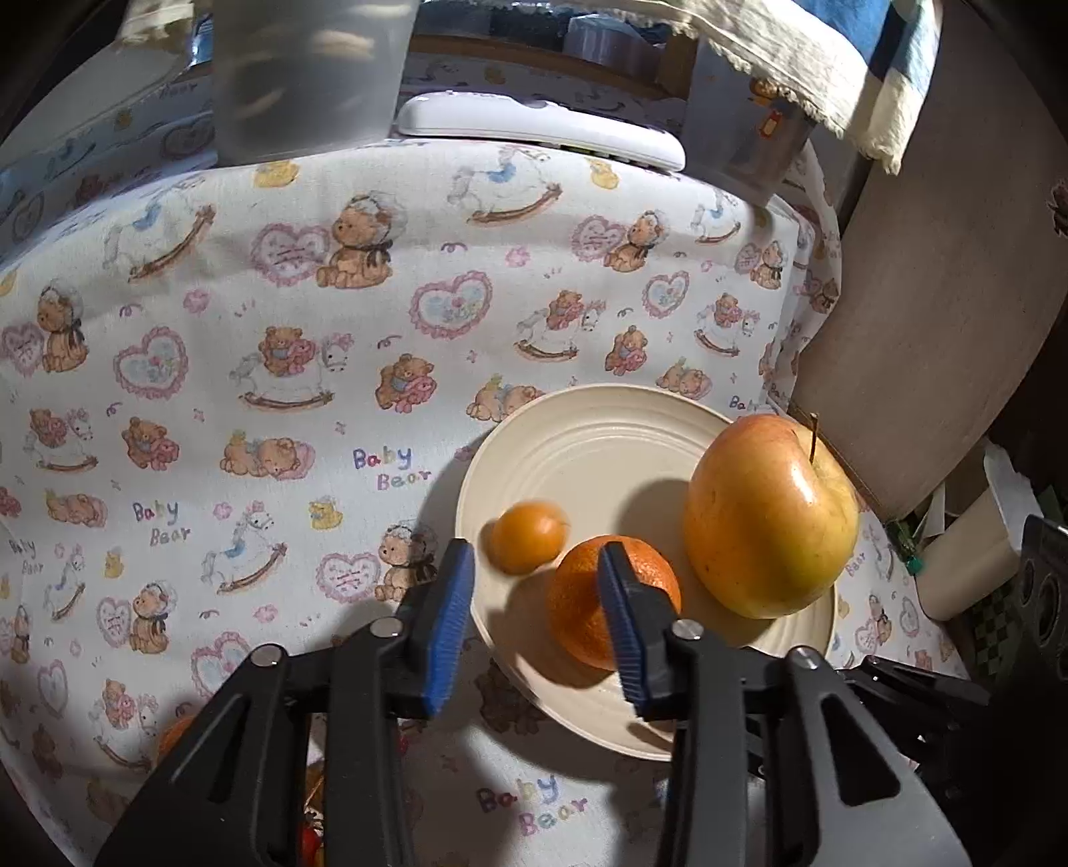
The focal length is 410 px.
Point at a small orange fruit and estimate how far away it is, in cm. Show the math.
Position in the image: (526, 537)
Edge pixels: (494, 564), (561, 509)
Size in pixels = √((561 - 494)² + (564 - 509)²) = 87 px
Actual size ≈ 3.6 cm
Depth = focal length · actual size / size in pixels = 410 · 3.6 / 87 = 17.0 cm
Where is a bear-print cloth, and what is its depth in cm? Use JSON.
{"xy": [268, 401], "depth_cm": 15.1}
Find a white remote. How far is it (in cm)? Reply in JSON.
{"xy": [541, 127], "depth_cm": 13.6}
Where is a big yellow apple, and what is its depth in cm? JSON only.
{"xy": [768, 521], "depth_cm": 13.1}
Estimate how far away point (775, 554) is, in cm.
12.8
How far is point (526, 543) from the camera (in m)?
0.157
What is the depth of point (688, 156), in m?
0.205
